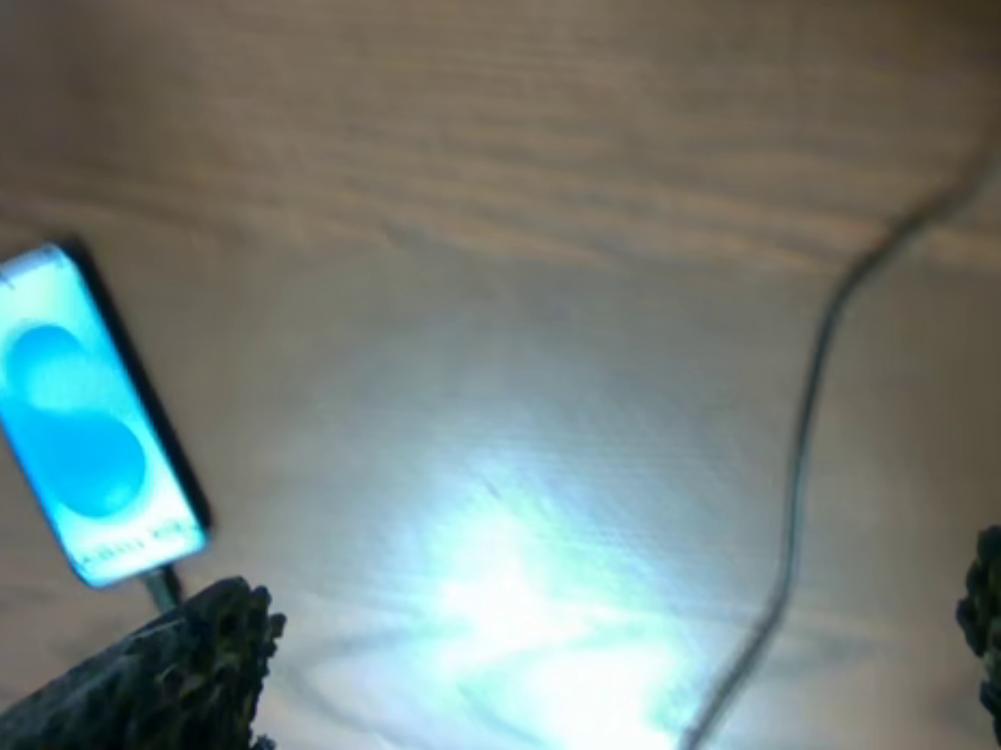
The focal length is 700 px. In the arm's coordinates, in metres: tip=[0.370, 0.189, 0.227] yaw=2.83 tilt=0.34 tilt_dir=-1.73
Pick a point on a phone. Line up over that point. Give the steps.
Phone: at (29, 314)
Where the gripper would land: (618, 388)
Error right in the image ≈ -0.280 m
Error up in the image ≈ 0.033 m
Image right, in the arm's axes = (cos(yaw), sin(yaw)) = (cos(2.83), sin(2.83)) = (-0.952, 0.307)
Image up, in the arm's axes = (-sin(yaw), cos(yaw)) = (-0.307, -0.952)
Move = error right · image right + error up · image up = -0.280 · (-0.952, 0.307) + 0.033 · (-0.307, -0.952) = (0.256, -0.117) m
Goal = tip + move = (0.370, 0.189) + (0.256, -0.117) = (0.626, 0.072) m
Length of the move = √(0.256² + (-0.117)²) = 0.281 m
Lined up to begin with (within 0.02 m)? 0.281 ≥ 0.02, so no
